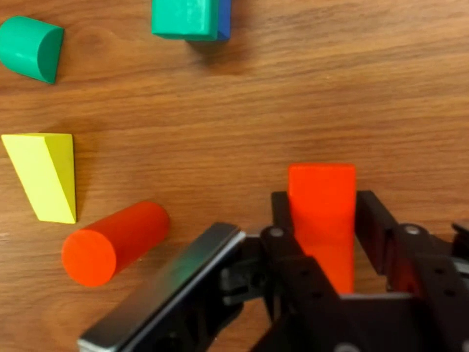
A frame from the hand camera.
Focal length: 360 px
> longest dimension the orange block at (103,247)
6.4 centimetres
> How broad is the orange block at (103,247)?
2.8 centimetres
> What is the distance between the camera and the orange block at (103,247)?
17.8 centimetres
